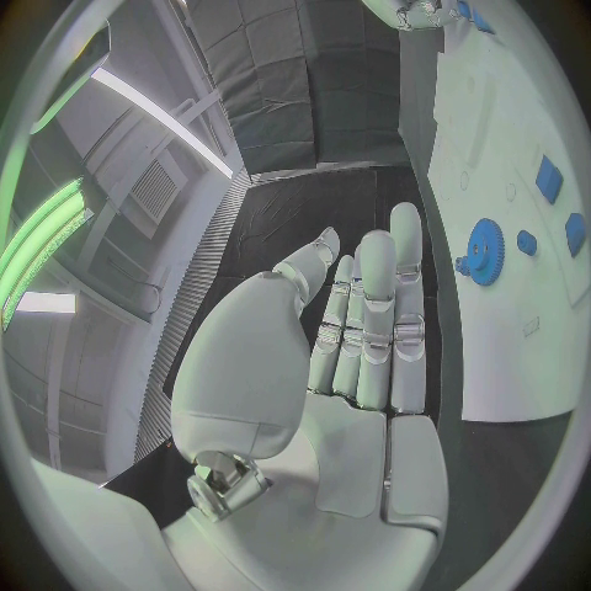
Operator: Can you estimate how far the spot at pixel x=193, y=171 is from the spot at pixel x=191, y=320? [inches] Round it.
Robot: About 75 inches, straight-line.
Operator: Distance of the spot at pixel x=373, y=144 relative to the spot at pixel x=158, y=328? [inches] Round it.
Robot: My estimate is 78 inches.
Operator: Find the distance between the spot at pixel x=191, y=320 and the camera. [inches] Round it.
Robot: I'd say 40 inches.
